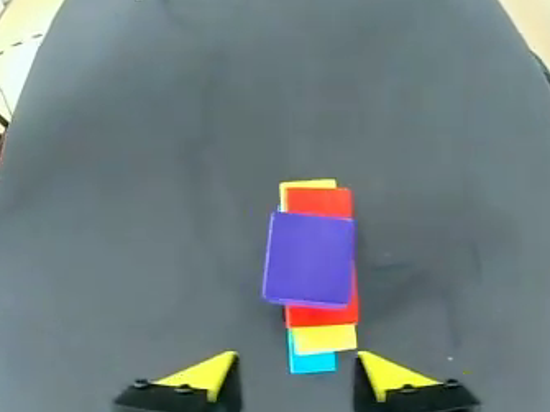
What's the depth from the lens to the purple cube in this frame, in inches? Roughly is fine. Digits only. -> 5
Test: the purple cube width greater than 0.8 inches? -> Yep.
